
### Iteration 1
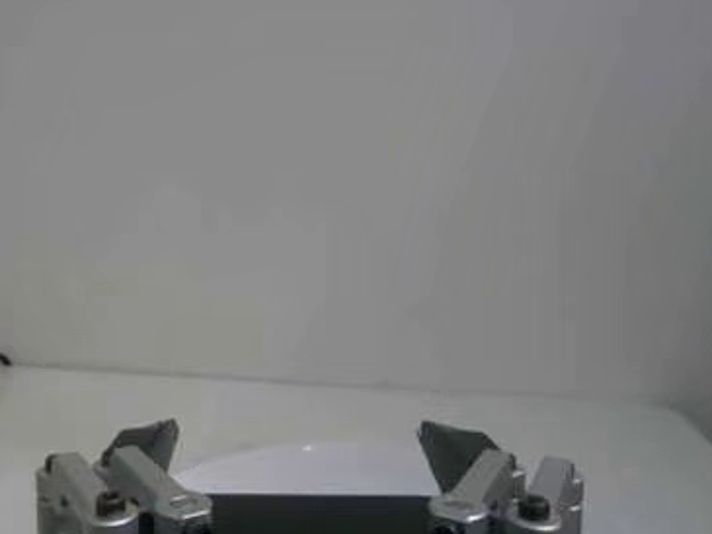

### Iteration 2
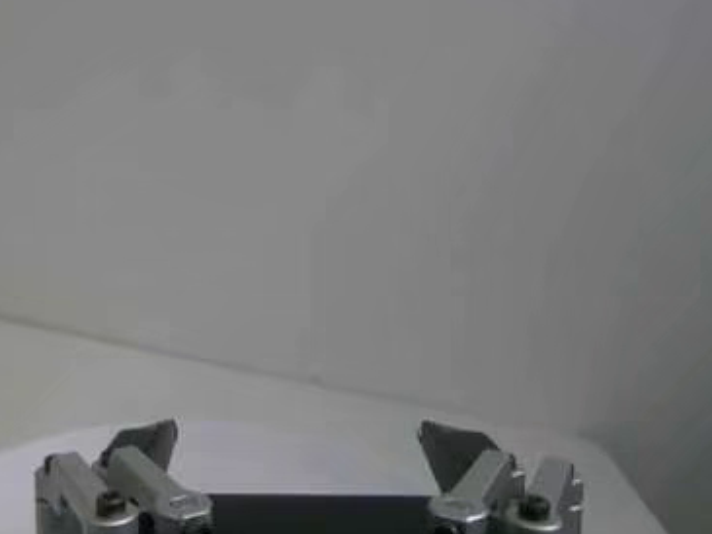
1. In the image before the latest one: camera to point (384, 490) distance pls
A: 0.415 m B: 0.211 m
A
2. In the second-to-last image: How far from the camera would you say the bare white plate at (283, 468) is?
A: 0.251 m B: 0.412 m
B
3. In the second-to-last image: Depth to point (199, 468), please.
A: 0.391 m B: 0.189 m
A
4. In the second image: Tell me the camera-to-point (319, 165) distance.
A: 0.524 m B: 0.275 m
A
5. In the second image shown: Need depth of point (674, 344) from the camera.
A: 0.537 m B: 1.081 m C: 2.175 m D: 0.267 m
A
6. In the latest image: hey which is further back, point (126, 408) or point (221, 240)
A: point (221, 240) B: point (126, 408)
A
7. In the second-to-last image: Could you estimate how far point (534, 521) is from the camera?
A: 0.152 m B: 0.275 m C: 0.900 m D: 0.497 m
A
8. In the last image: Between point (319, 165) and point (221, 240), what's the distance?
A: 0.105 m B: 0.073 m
A
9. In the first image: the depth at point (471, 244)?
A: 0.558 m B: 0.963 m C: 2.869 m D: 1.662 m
A
